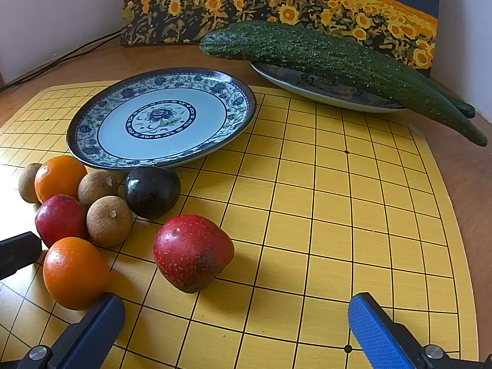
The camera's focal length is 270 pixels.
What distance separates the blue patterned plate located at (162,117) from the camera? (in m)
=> 0.196 m
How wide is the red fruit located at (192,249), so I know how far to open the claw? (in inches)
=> 1.2 in
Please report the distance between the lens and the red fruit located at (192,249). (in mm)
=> 100 mm
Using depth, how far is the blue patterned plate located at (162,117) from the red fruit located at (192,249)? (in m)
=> 0.139 m
